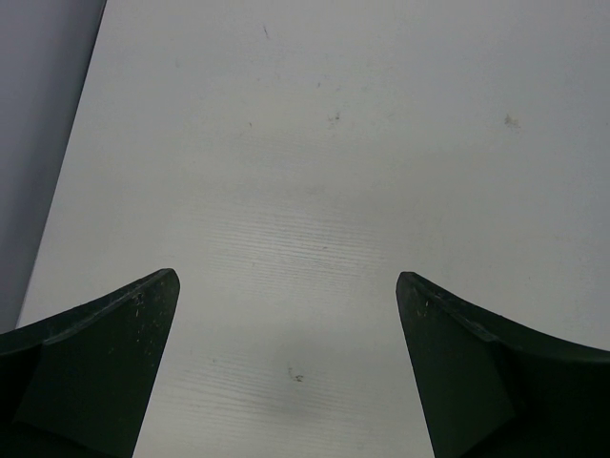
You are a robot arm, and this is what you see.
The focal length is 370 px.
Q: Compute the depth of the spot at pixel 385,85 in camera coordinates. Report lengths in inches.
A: approx. 16.3 in
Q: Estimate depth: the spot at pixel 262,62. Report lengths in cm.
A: approx. 41.9 cm
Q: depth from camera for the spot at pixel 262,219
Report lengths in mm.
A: approx. 387 mm
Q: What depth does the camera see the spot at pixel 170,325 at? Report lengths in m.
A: approx. 0.144 m
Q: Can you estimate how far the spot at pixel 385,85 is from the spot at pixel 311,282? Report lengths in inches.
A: approx. 9.2 in
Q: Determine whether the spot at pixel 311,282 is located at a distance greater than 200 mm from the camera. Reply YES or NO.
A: YES
